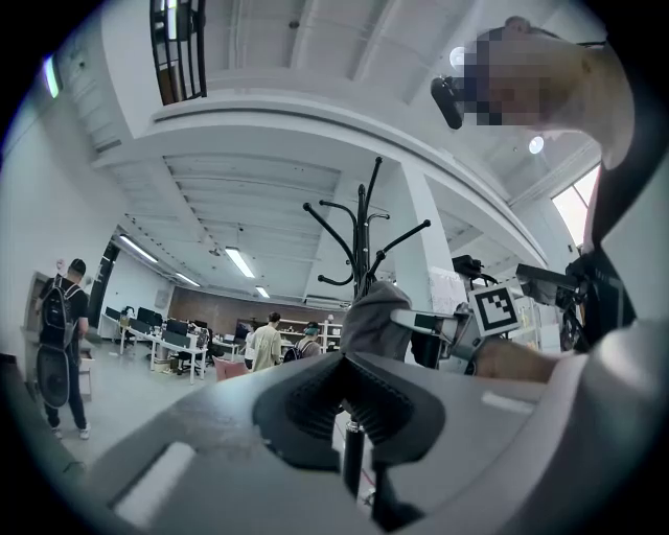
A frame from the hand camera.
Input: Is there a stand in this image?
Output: Yes.
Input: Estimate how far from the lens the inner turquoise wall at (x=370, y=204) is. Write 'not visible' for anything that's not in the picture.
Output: not visible
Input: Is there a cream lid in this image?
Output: No.
